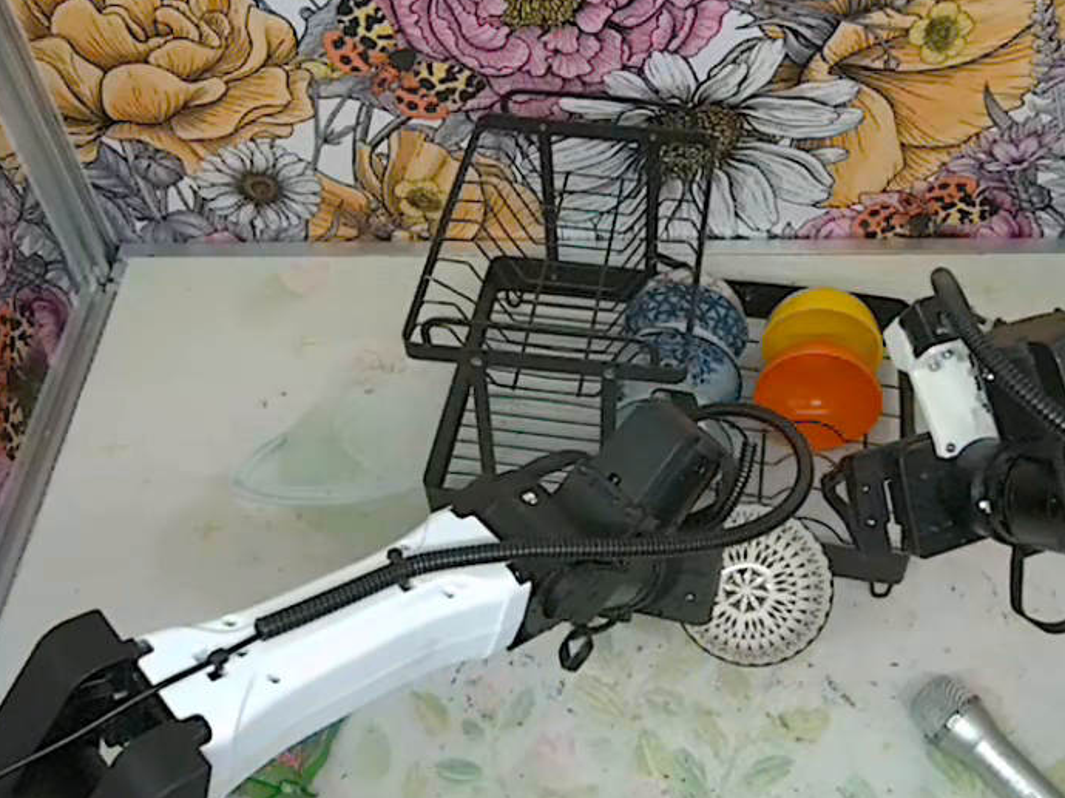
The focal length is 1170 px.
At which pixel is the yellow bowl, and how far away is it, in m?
(812, 314), 1.051 m
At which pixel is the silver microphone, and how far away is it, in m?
(953, 713), 0.872 m
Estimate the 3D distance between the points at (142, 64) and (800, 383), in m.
0.68
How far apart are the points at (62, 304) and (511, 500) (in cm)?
81.3
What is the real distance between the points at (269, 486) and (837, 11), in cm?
66.9
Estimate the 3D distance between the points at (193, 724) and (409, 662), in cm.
11.5
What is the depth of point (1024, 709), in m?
0.94
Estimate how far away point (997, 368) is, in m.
0.59
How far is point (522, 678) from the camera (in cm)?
93.6
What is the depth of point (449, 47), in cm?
109.1
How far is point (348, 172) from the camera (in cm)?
120.4
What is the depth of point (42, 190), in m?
1.17
